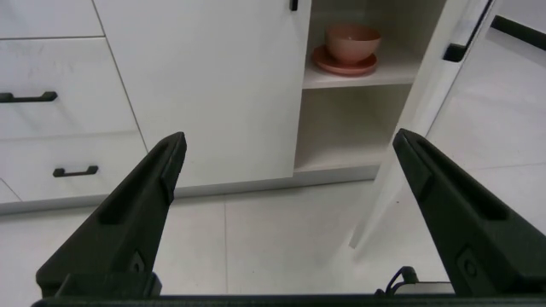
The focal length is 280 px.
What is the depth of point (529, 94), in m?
1.564
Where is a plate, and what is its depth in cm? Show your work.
Pixel: (340, 67)
Edge pixels: (311, 57), (376, 68)
Span in pixels = sqrt((376 - 311)^2 + (68 - 57)^2) = 66 px
Real span: about 16.9 cm
Depth = focal length * real span / span in pixels = 280 * 16.9 / 66 = 71.7 cm
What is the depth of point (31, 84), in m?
0.571
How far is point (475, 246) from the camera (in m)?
0.079
